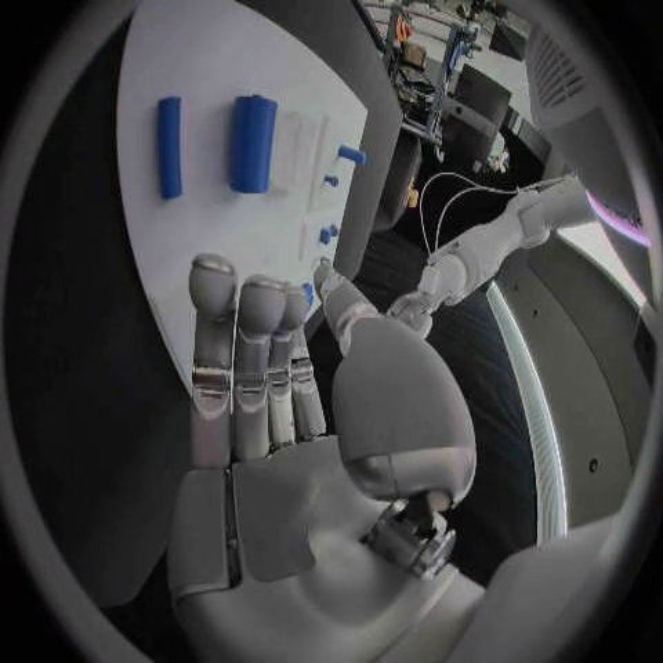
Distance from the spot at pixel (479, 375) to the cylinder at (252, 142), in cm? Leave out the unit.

176.4

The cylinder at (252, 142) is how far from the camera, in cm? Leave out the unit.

10.2

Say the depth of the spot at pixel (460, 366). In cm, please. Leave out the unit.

120.8

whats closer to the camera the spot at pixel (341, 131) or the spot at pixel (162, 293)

spot at pixel (162, 293)

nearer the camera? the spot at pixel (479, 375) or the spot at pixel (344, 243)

spot at pixel (344, 243)

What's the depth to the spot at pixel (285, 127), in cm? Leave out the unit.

14.1

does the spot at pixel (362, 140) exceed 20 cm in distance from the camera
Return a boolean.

true

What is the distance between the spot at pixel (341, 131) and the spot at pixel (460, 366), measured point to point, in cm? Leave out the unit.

149.8

